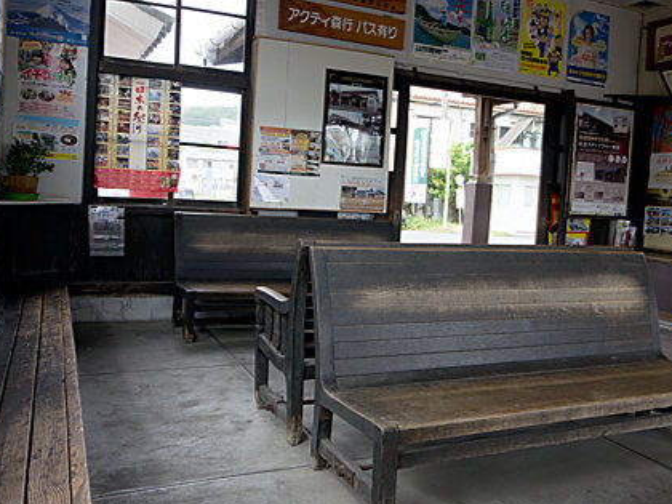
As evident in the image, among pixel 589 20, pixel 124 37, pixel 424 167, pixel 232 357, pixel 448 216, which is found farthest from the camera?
pixel 448 216

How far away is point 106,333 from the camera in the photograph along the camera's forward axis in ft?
14.9

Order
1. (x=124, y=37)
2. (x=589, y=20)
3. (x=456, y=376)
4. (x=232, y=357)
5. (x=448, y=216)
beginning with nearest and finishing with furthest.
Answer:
(x=456, y=376)
(x=232, y=357)
(x=124, y=37)
(x=589, y=20)
(x=448, y=216)

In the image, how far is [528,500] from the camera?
228cm

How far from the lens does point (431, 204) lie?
19.6 meters

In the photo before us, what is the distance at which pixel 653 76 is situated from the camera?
665 centimetres

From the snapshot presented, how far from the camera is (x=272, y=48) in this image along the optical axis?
16.7 feet

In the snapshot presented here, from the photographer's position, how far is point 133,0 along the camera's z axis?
4.82 meters

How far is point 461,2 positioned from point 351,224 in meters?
2.43

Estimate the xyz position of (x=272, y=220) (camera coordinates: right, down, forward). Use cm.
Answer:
(-48, -25, 491)

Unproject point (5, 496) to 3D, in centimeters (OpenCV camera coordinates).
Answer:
(-76, 56, 154)

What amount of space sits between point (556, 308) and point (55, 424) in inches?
78.0

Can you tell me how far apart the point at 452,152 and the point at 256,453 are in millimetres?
16357

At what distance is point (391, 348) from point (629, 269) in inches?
53.7

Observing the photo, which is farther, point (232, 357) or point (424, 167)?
point (424, 167)

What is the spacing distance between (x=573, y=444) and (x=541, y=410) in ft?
2.77

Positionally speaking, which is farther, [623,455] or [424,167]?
[424,167]

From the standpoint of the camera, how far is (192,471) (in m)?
2.42

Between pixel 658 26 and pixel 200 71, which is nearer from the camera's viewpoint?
pixel 200 71

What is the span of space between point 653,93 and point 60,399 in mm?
6615

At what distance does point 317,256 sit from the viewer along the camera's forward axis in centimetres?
235

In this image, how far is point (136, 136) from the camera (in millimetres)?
4884

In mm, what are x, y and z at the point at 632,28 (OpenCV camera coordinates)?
(3227, -2434, 6699)
